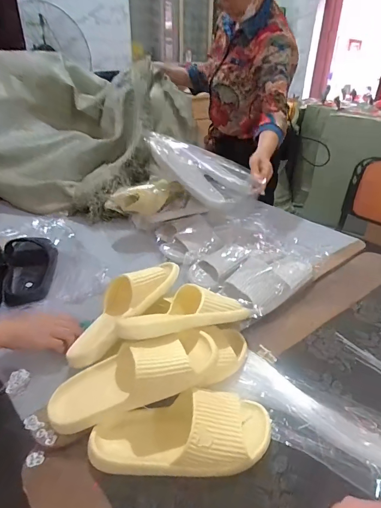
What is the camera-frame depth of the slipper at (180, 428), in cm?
48.0
